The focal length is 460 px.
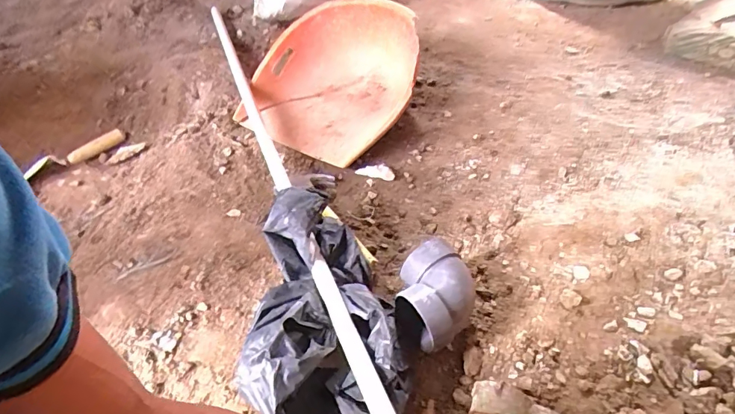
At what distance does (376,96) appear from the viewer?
1.190m

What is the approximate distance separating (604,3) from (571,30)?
10.16 inches

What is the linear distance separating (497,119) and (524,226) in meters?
0.331

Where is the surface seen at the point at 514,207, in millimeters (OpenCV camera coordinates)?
(284, 1, 898)

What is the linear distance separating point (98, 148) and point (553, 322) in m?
1.091

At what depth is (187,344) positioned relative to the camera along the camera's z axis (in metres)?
0.721

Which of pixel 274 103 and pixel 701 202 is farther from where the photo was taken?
pixel 274 103

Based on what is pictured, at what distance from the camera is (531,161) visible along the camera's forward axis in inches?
38.48

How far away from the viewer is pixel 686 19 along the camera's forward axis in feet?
4.259

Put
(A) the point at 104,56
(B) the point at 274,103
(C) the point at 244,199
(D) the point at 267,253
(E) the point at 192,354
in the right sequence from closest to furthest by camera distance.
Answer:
1. (E) the point at 192,354
2. (D) the point at 267,253
3. (C) the point at 244,199
4. (B) the point at 274,103
5. (A) the point at 104,56

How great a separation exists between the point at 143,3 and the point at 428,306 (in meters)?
1.775

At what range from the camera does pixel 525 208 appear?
89.1cm

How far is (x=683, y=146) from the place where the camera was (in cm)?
100.0

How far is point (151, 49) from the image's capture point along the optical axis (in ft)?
4.836

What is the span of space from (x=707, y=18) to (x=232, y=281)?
138.8 cm

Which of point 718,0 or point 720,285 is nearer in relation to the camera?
point 720,285

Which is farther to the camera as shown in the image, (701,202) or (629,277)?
(701,202)

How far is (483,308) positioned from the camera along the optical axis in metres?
0.733

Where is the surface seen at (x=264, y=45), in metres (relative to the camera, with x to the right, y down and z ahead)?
(-0.327, -0.509, 1.468)

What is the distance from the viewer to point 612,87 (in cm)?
119.6

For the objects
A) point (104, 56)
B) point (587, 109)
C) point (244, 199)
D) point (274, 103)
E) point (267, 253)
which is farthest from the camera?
point (104, 56)

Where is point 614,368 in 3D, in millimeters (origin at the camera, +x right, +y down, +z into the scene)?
(341, 222, 641)

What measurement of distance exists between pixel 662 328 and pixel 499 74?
776 mm
